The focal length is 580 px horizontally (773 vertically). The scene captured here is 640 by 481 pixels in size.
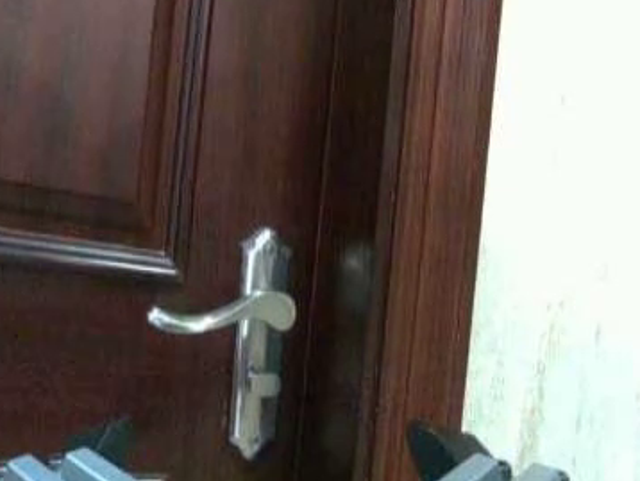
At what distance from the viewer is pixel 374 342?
1.452 ft

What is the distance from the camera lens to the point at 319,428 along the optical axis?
1.586 feet

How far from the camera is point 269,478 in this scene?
0.501m

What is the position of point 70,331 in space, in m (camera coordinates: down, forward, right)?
(0.053, 0.432, -0.194)

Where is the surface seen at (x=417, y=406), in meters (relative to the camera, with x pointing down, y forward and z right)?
(0.090, 0.436, 0.069)

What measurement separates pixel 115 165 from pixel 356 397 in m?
0.233

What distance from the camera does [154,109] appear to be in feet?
1.516

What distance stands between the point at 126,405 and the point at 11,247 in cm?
12.8

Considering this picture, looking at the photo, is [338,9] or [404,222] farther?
[338,9]

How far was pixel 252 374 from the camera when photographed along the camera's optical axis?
1.568ft

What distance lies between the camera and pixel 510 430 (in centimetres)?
49.4

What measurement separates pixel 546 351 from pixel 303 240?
210 mm

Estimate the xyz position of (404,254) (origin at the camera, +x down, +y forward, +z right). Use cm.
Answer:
(0.8, 43.7, 6.0)

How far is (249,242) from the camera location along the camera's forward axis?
493mm

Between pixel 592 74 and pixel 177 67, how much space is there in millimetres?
346

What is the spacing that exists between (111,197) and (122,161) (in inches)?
0.91

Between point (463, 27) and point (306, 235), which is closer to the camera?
point (463, 27)

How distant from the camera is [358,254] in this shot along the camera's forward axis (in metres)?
0.468

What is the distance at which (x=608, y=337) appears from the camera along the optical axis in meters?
0.534

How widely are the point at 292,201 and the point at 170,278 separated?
11.7cm

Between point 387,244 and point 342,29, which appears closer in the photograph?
point 387,244
